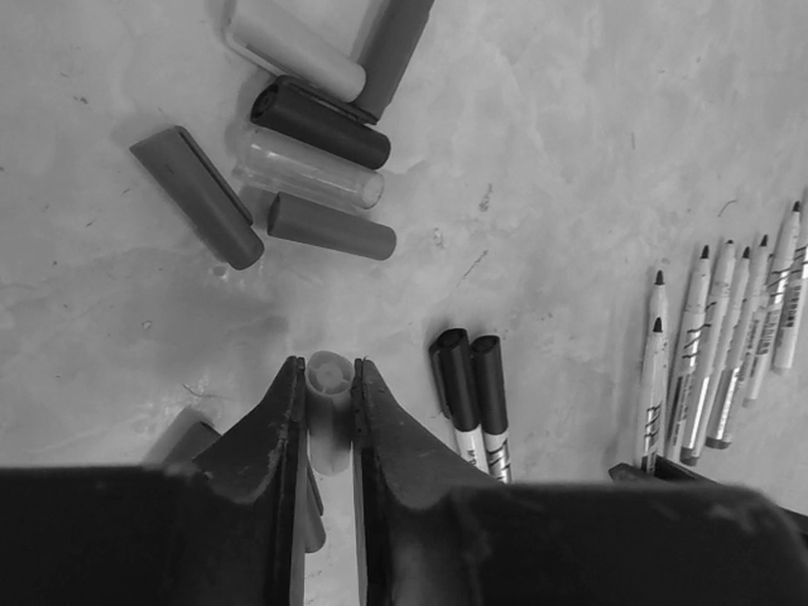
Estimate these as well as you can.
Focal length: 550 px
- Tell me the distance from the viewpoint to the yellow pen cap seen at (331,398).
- about 12.8 centimetres
